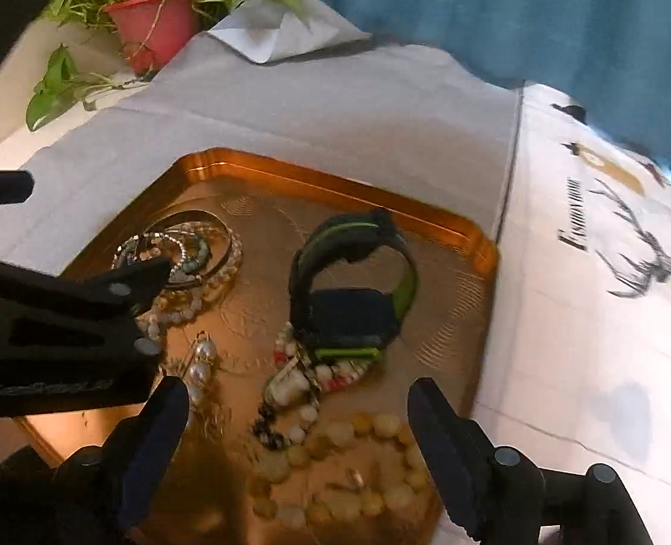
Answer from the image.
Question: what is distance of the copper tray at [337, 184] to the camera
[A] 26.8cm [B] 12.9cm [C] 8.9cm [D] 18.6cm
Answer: A

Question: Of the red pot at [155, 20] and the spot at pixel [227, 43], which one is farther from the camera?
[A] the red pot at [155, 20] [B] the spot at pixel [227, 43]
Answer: B

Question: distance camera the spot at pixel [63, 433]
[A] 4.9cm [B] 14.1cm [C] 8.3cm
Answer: B

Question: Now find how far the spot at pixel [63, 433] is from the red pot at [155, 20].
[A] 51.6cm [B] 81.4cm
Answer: A

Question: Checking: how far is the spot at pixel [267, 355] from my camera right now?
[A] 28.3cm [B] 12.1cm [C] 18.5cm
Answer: C

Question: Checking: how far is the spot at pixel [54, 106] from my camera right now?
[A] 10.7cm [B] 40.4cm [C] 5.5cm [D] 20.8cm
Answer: B

